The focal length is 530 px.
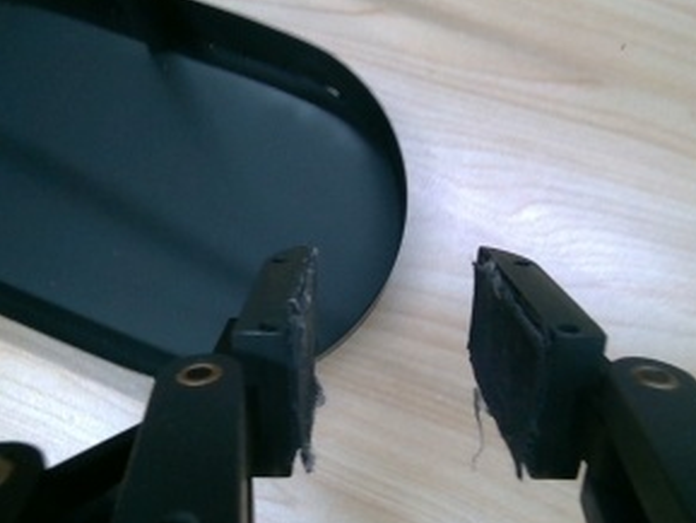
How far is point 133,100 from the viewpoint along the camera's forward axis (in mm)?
255

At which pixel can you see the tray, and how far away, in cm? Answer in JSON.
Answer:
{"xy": [391, 194], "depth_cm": 23.9}

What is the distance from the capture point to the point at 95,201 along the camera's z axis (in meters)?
0.244

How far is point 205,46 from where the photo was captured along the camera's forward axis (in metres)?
0.255

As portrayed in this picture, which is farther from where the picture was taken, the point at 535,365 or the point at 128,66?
the point at 128,66

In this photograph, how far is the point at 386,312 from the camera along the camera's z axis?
0.229 metres

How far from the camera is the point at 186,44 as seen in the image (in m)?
0.256

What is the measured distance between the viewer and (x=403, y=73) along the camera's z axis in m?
0.256

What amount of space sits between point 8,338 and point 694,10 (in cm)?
36.2

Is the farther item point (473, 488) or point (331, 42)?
point (331, 42)

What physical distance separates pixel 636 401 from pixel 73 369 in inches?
8.98

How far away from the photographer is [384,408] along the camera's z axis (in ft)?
0.723

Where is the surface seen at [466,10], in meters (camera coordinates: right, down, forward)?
(0.059, -0.126, 0.263)

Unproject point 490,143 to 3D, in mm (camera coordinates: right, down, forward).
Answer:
(67, -55, 246)

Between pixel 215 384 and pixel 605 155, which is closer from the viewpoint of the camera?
pixel 215 384

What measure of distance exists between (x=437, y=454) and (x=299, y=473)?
0.189ft

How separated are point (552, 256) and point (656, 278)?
4.6 centimetres

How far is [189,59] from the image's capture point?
0.258 m
